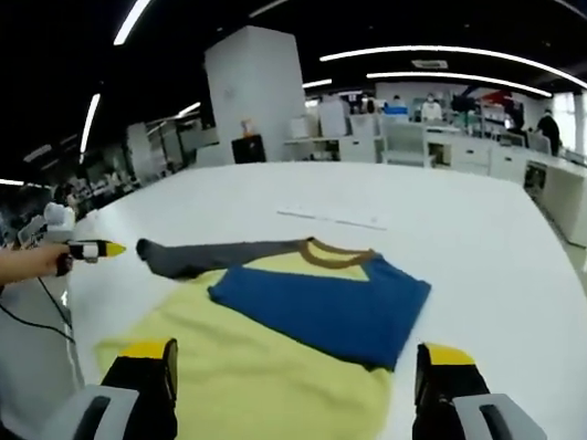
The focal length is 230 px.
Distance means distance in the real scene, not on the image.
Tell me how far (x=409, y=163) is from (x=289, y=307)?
2319 millimetres

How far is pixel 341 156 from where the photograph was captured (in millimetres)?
2579

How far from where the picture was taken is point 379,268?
345 millimetres

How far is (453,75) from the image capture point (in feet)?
13.78

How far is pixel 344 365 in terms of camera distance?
0.21 meters

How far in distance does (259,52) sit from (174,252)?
3.46 m

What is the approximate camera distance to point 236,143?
2.94 m

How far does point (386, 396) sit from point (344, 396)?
1.62 inches

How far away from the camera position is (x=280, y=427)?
0.494 feet

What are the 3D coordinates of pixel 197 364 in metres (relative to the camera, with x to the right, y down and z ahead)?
(-0.115, 0.170, 0.225)

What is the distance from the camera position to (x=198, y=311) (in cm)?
31.0

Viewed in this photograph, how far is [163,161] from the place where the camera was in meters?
4.87

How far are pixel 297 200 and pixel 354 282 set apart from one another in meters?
0.40

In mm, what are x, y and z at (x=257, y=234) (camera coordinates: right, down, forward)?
(-82, 33, 523)

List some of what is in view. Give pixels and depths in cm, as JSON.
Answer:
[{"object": "garment", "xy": [279, 326], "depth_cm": 26.8}, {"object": "blue sleeve", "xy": [323, 312], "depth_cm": 27.9}, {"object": "brown collar", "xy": [337, 253], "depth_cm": 40.0}]

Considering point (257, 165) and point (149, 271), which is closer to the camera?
point (149, 271)

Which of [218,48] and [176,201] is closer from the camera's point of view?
[176,201]

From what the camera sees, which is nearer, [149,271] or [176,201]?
[149,271]
